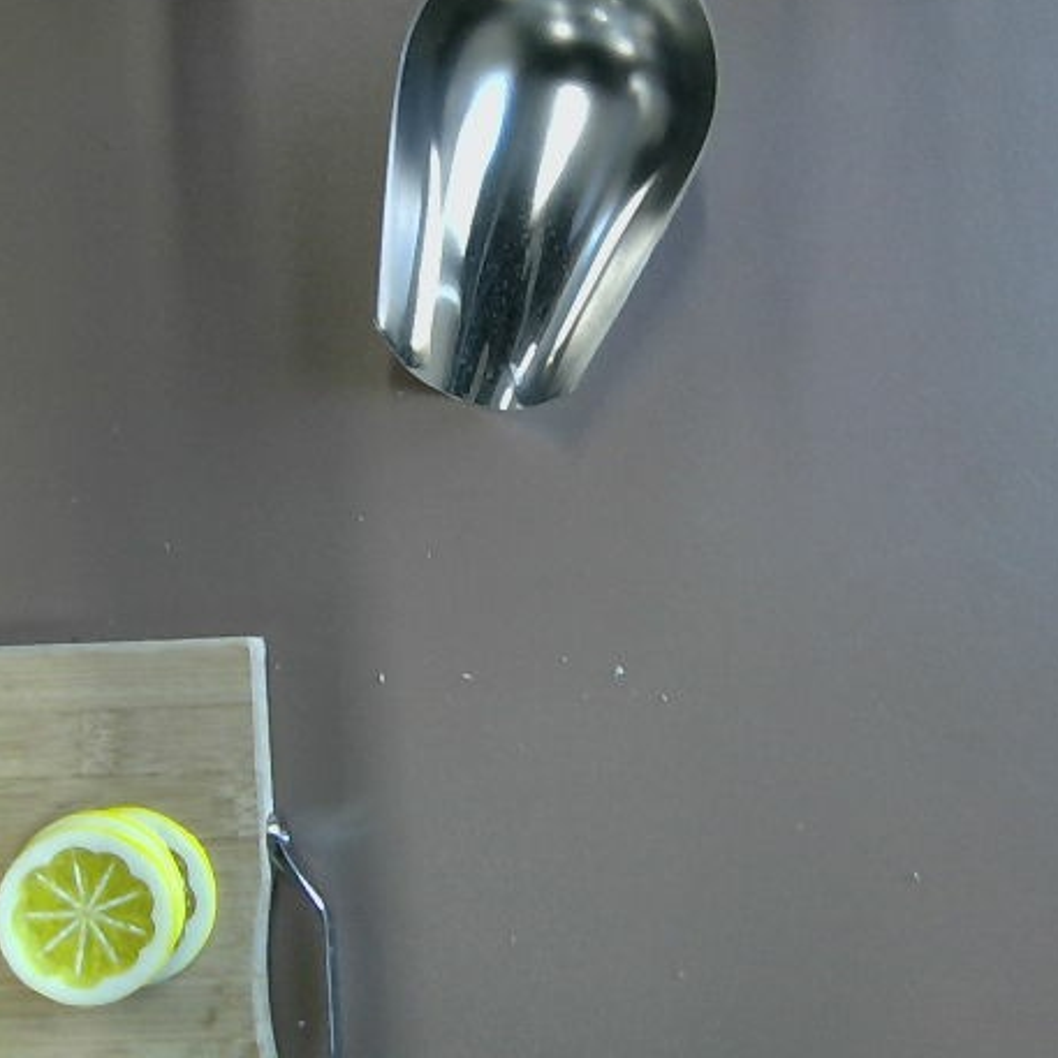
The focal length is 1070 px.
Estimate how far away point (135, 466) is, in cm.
37.0
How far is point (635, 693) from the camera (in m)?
0.37
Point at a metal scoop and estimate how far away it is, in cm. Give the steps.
Pixel: (559, 63)
Opposite edges: (389, 152), (682, 192)
Apparent size = √((682 − 389)² + (192 − 152)²) = 296 px
Real size ≈ 9.2 cm
Distance from the camera = focal length × real size / apparent size = 1070 × 9.2 / 296 = 33.3 cm
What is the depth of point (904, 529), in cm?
36.4
